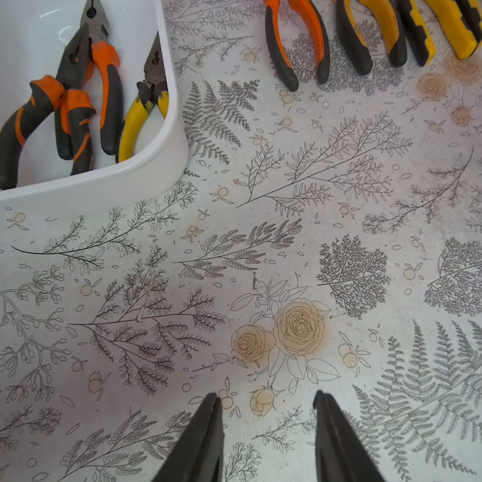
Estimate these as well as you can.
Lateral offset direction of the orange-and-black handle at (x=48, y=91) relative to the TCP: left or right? left
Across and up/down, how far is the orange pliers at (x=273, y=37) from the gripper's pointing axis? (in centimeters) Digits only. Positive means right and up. -0.2, 13.8
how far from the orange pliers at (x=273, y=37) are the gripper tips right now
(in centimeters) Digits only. 26.9
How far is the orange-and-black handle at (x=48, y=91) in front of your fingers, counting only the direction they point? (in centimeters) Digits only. 18.4
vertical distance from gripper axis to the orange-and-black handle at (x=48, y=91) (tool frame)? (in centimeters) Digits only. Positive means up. 9.7
